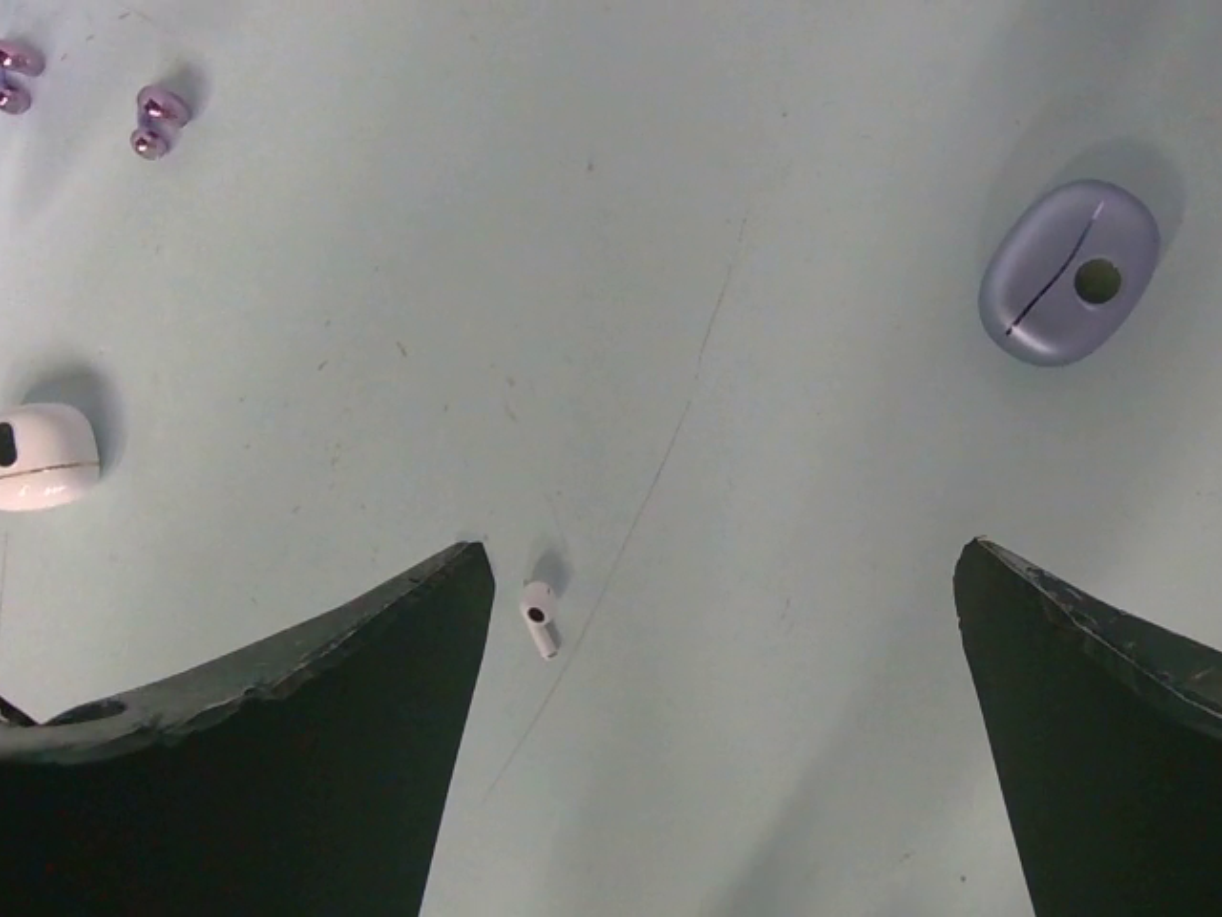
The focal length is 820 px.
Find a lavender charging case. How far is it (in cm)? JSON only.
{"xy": [1079, 249], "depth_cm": 26.8}
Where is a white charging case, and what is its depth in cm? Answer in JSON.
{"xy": [35, 453], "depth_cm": 34.5}
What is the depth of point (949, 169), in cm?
29.7
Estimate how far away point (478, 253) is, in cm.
33.0
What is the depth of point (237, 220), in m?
0.35
